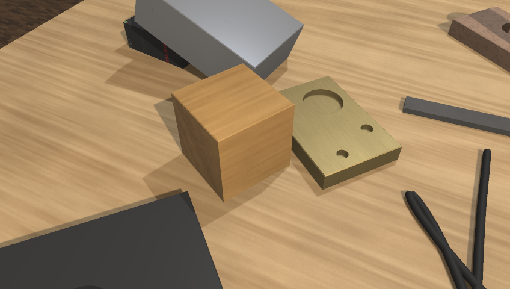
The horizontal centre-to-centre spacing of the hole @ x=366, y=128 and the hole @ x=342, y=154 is 1 inch.
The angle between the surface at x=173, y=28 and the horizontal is 90 degrees.
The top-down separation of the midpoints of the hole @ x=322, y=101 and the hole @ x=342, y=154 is 2 inches.
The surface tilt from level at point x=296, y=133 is 0 degrees.
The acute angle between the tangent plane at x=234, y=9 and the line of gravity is 69 degrees.
